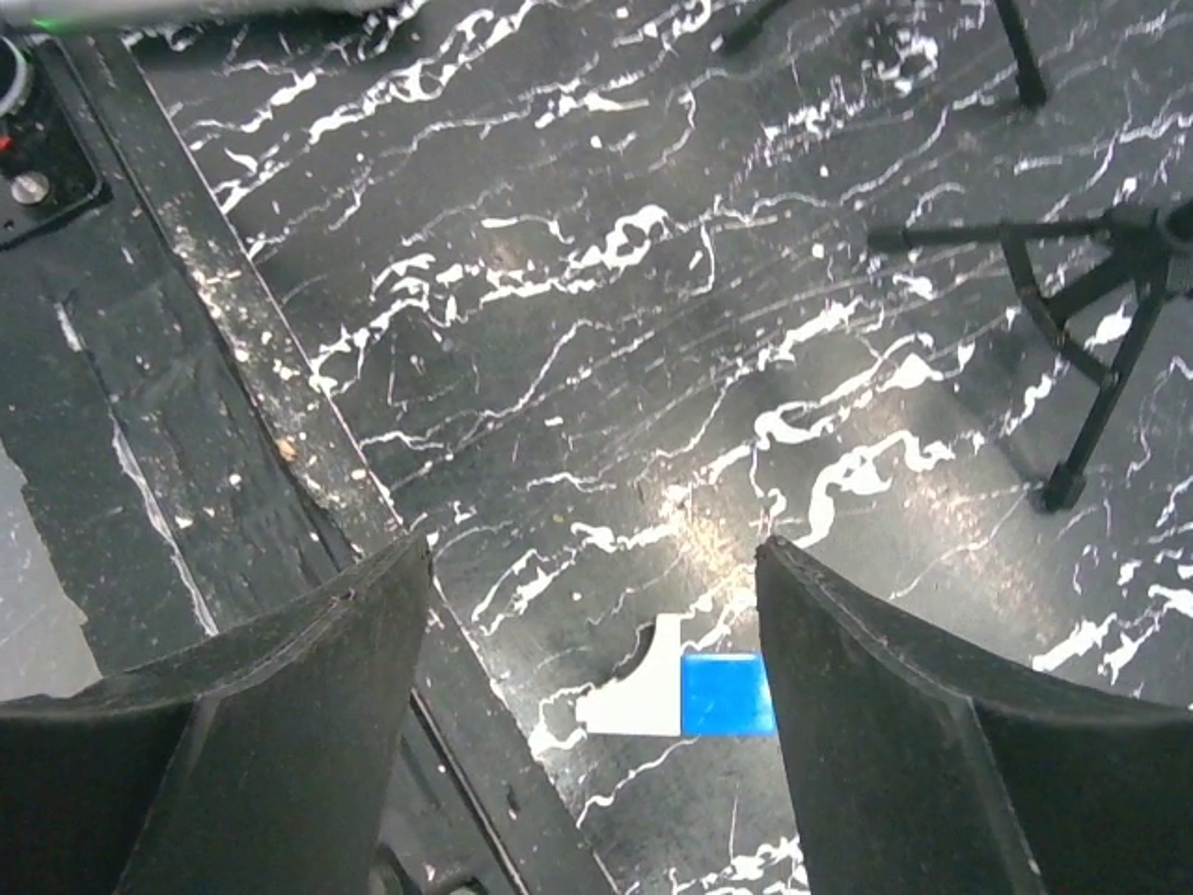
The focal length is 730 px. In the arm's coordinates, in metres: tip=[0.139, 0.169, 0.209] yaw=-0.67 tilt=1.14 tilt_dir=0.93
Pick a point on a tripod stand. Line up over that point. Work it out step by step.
Tripod stand: at (1149, 241)
Spot straight below the gripper: (613, 614)
Offset right in the image: about 0.202 m
Offset up in the image: about 0.131 m
Image right, in the arm's axes = (cos(yaw), sin(yaw)) = (cos(-0.67), sin(-0.67)) = (0.784, -0.621)
Image up, in the arm's axes = (-sin(yaw), cos(yaw)) = (0.621, 0.784)
Move = offset right * image right + offset up * image up = 0.202 * (0.784, -0.621) + 0.131 * (0.621, 0.784) = (0.240, -0.023) m
Goal = tip + move = (0.139, 0.169) + (0.240, -0.023) = (0.379, 0.146) m
Length of the move = sqrt(0.240^2 + (-0.023)^2) = 0.241 m
Lined up already (within 0.02 m)? 0.241 >= 0.02, so no
